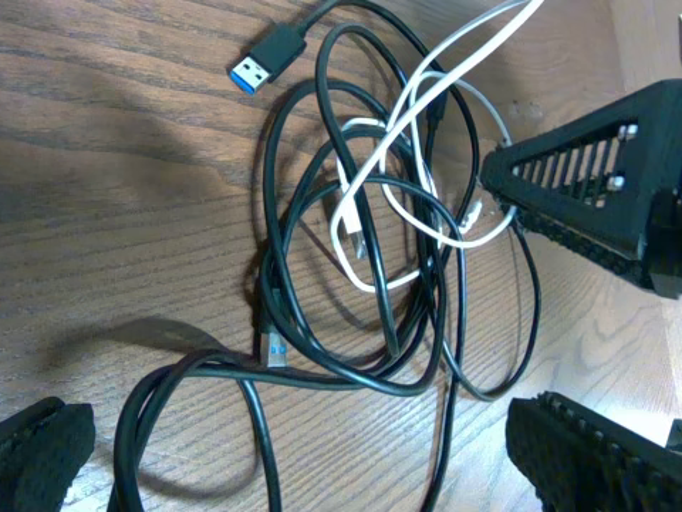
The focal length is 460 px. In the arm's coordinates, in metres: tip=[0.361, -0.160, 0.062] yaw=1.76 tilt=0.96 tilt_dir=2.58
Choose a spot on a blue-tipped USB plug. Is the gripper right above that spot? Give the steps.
Blue-tipped USB plug: at (273, 54)
Spot straight below the gripper: (154, 394)
Error right in the image ≈ 0.043 m
Error up in the image ≈ 0.134 m
Image right, in the arm's axes = (cos(yaw), sin(yaw)) = (cos(1.76), sin(1.76)) = (-0.188, 0.982)
Image up, in the arm's axes = (-sin(yaw), cos(yaw)) = (-0.982, -0.188)
Move = error right · image right + error up · image up = 0.043 · (-0.188, 0.982) + 0.134 · (-0.982, -0.188) = (-0.140, 0.017) m
Target = tip + move = (0.361, -0.160) + (-0.140, 0.017) = (0.221, -0.143) m
Length of the move = √((-0.140)² + 0.017²) = 0.141 m
Lined up (within 0.02 m)? 0.141 ≥ 0.02, so no
